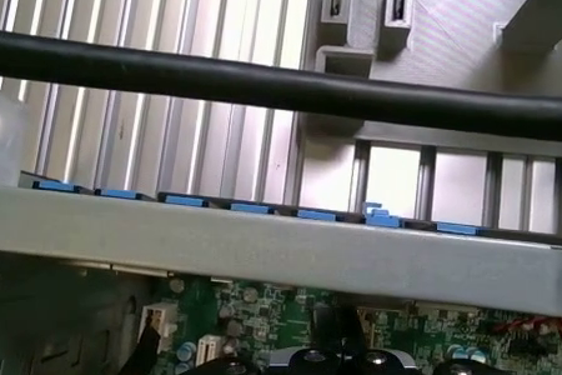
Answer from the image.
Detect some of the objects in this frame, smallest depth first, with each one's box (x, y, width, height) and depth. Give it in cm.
blue plastic clip: [437, 222, 41, 14]; 14.0 cm
blue plastic clip: [36, 180, 43, 12]; 14.9 cm
blue plastic clip: [363, 202, 39, 26]; 15.6 cm

